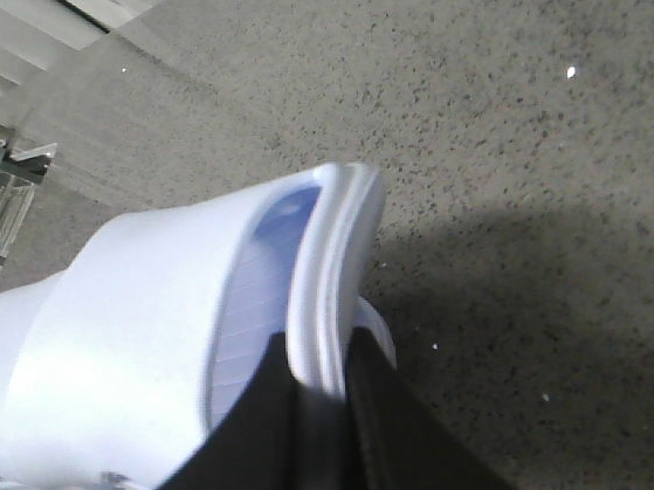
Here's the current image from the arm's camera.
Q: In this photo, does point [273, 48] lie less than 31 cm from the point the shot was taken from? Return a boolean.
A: false
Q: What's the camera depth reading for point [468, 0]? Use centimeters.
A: 31.3 cm
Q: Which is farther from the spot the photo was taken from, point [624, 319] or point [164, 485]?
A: point [624, 319]
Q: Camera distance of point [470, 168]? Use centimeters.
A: 26.9 cm
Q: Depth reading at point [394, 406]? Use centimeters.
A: 8.5 cm
